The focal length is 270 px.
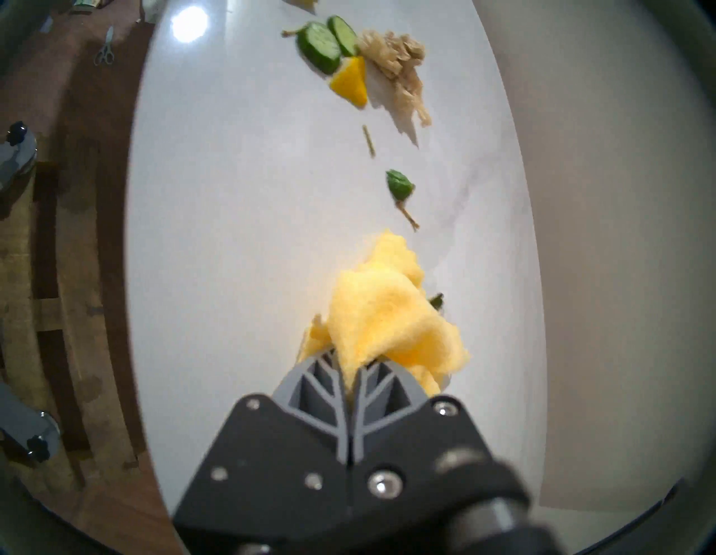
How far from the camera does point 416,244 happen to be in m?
0.194

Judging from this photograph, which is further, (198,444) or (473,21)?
(473,21)

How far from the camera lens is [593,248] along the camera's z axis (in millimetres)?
700

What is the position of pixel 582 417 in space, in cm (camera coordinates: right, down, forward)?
(74.2, 46.2, 73.4)

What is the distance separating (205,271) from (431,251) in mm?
166

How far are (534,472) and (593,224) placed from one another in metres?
0.691

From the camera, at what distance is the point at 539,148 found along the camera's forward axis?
0.772m

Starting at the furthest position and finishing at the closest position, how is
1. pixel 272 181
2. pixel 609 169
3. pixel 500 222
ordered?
pixel 609 169
pixel 500 222
pixel 272 181

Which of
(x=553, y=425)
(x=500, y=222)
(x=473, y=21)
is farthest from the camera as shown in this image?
(x=553, y=425)

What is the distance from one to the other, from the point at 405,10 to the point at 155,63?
297 mm

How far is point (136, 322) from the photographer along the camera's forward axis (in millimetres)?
69

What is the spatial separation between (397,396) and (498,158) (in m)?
0.497

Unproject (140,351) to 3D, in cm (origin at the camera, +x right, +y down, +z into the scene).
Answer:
(-6.0, 2.2, 6.9)

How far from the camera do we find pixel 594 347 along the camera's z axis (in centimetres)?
71.2

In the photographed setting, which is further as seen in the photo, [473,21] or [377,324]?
[473,21]

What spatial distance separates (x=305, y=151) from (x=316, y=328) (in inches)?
3.24

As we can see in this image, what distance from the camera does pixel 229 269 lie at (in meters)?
0.093

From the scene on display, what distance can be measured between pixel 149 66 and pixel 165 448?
12.4 centimetres

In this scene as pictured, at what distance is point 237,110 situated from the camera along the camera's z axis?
10.0 centimetres

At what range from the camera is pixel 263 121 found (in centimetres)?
10.8

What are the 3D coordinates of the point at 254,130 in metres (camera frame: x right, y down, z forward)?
(-0.040, -0.059, 0.105)

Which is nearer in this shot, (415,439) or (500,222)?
(415,439)

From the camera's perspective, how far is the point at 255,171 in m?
0.104
